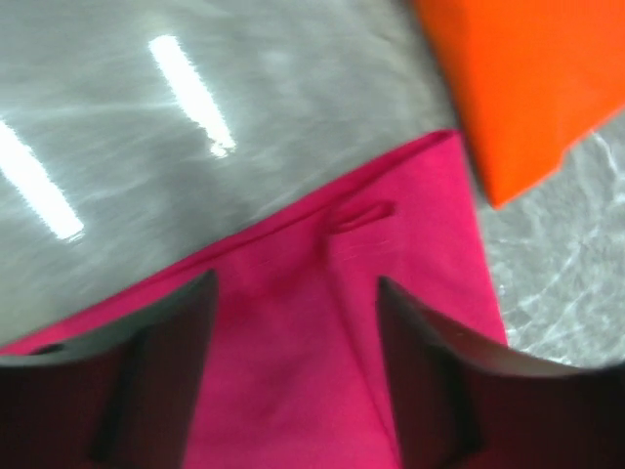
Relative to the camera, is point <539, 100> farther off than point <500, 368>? Yes
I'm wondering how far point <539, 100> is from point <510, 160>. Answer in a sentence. Measured in 3D, the distance from point <510, 160> to point <539, 100> is 3.2 centimeters.
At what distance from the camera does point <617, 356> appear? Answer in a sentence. The camera is separated from point <617, 356> by 31.8 centimeters.
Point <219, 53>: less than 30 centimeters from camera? Yes
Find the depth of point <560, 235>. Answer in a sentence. The distance from the camera to point <560, 235> comes out to 26.4 centimeters.
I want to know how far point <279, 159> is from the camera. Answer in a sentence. Point <279, 159> appears at a camera distance of 18.8 centimeters.
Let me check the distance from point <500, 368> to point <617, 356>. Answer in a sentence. The segment joining point <500, 368> and point <617, 356> has a length of 35.2 centimeters.
